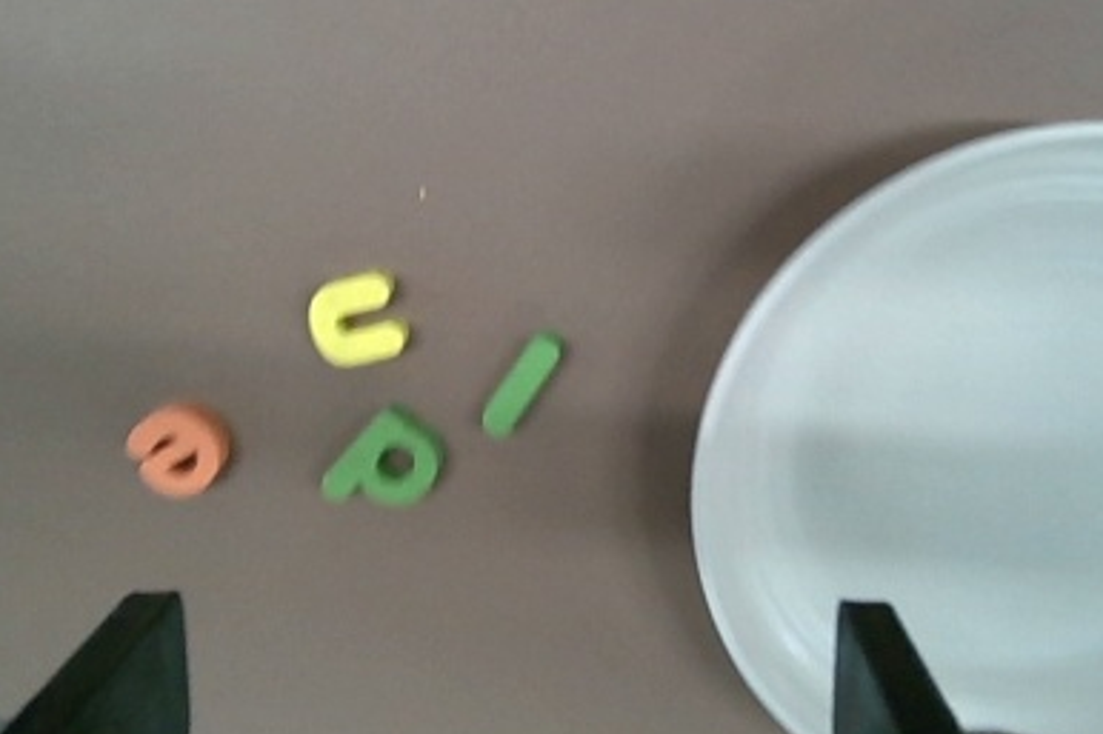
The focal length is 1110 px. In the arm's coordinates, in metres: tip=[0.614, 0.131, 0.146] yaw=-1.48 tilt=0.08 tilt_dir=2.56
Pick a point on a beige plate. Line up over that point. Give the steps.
Beige plate: pixel (1087, 435)
Going straight down, the gripper lands at: (575, 344)
Gap right in the image ≈ 0.141 m
Gap up in the image ≈ -0.027 m
Image right, in the arm's axes = (cos(yaw), sin(yaw)) = (cos(-1.48), sin(-1.48)) = (0.091, -0.996)
Image up, in the arm's axes = (-sin(yaw), cos(yaw)) = (0.996, 0.091)
Move = gap right × image right + gap up × image up = 0.141 × (0.091, -0.996) + (-0.027) × (0.996, 0.091) = (-0.014, -0.143) m
Target = tip + move = (0.614, 0.131) + (-0.014, -0.143) = (0.600, -0.012) m
Distance to move = √((-0.014)² + (-0.143)²) = 0.144 m
Lined up before the move (within 0.02 m)? 0.144 ≥ 0.02, so no
